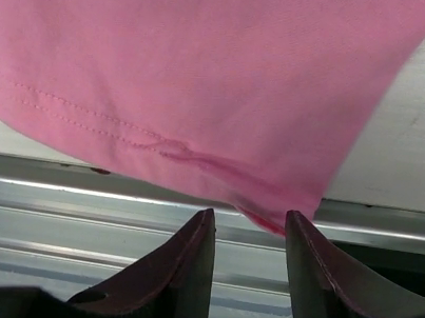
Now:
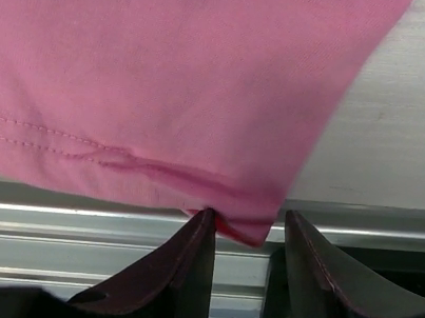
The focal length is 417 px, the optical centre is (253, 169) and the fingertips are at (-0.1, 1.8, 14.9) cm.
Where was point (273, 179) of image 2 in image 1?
[312, 177]
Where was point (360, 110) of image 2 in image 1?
[394, 114]
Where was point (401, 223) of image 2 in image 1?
out of view
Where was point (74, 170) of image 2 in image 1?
[139, 158]
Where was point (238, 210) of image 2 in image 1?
[278, 205]
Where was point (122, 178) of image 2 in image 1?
[178, 168]
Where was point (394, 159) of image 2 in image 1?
out of view
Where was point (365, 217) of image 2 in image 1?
[398, 220]
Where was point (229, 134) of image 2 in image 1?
[273, 132]
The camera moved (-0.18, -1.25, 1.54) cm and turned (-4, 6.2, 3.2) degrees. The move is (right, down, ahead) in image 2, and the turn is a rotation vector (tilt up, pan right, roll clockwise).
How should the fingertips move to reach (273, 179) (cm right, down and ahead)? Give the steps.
Match in image 1: (312, 177)
Lens distortion: small
With the camera's turn undone = (312, 177) rotated by (4, -6.2, -3.2) degrees = (266, 146)
Shift in y = 146 - 179 = -33 px
Pixels from centre = 146 - 169 = -23 px
Depth = (focal length * move down - pixels from centre * move ahead) / shift = (417 * (-1.25) - (-23) * 1.54) / (-33) = (-521.25 - (-35.42)) / (-33) = -485.83 / (-33) = 14.7 cm
Right of the camera = (x - centre x) * depth / focal length = (273 - 253) * 14.7 / 417 = 0.7 cm
Down from the camera = (y - centre y) * depth / focal length = (179 - 169) * 14.7 / 417 = 0.4 cm
Offset = (right, down, depth) - fingertips = (0.7, 0.4, 14.7) - (-0.1, 1.8, 14.9) = (0.8, -1.4, -0.2) cm
Between the fingers? maybe
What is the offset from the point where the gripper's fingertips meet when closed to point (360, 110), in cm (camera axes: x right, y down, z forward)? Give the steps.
Match in image 1: (394, 114)
Lens distortion: small
With the camera's turn undone = (394, 114) rotated by (4, -6.2, -3.2) degrees = (343, 80)
Shift in y = 80 - 110 = -30 px
Pixels from centre = 80 - 169 = -89 px
Depth = (focal length * move down - pixels from centre * move ahead) / shift = (417 * (-1.25) - (-89) * 1.54) / (-30) = (-521.25 - (-137.06)) / (-30) = -384.19 / (-30) = 12.8 cm
Right of the camera = (x - centre x) * depth / focal length = (360 - 253) * 12.8 / 417 = 3.3 cm
Down from the camera = (y - centre y) * depth / focal length = (110 - 169) * 12.8 / 417 = -1.8 cm
Offset = (right, down, depth) - fingertips = (3.3, -1.8, 12.8) - (-0.1, 1.8, 14.9) = (3.4, -3.6, -2.1) cm
Between the fingers? no
